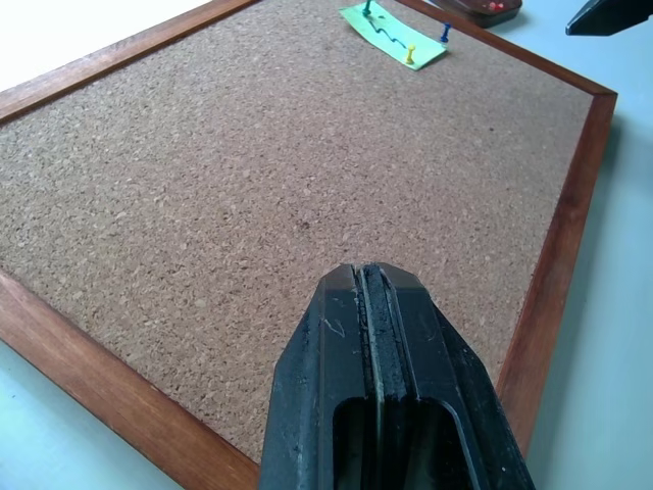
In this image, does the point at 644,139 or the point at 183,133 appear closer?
the point at 183,133

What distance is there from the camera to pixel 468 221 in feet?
0.714

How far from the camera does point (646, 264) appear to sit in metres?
0.211

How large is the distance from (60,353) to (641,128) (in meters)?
0.383

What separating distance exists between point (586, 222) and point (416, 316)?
20.5cm

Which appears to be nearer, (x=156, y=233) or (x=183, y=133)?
(x=156, y=233)

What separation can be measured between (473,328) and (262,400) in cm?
9.6

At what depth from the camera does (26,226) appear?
0.547 feet

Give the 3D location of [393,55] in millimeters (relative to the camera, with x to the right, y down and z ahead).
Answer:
(50, -144, 301)

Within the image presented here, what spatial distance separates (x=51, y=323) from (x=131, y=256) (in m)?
0.038

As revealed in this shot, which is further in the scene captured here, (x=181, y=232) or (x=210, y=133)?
(x=210, y=133)

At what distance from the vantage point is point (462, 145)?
25.5cm

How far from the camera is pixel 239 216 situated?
19.1 centimetres

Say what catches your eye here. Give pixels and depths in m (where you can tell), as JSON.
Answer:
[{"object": "blue pushpin", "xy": [444, 36], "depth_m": 0.327}, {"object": "green pushpin", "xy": [366, 9]}, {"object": "yellow pushpin", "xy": [409, 54], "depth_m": 0.302}]

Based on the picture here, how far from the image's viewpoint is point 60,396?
5.22 inches

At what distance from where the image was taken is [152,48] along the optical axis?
0.252 m

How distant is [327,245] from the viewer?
0.191 meters

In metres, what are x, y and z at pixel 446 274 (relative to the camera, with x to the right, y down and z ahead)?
(0.058, 0.013, 0.194)
